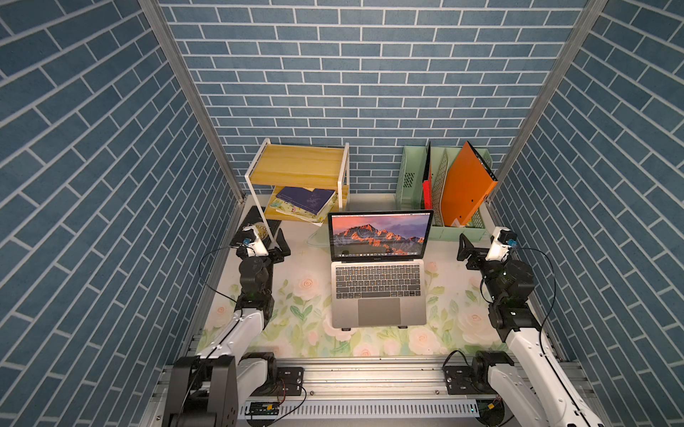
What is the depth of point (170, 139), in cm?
80.2
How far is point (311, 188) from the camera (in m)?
0.995
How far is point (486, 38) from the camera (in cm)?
78.1
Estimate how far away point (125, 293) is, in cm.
64.3
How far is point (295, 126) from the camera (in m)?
0.997
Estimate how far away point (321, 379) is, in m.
0.768
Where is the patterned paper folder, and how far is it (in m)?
(443, 165), 1.060 m
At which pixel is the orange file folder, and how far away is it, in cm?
(472, 185), 86.3 cm
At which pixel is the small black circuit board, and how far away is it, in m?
(270, 408), 0.724 m
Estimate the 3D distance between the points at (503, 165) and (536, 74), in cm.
36.5
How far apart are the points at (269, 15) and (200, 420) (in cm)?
93.4
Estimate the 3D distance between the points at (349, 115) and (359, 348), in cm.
79.5
